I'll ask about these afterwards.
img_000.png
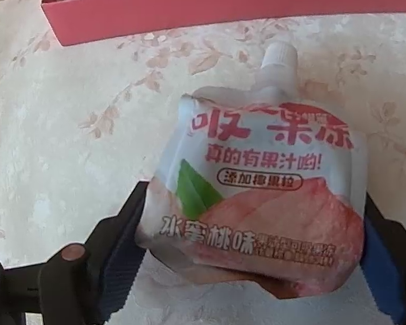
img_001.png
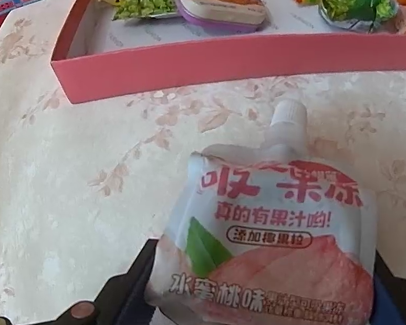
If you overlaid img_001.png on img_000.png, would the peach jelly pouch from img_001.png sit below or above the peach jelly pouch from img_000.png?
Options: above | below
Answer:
below
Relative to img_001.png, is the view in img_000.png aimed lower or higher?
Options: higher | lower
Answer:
lower
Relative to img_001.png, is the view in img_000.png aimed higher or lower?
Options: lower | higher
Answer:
lower
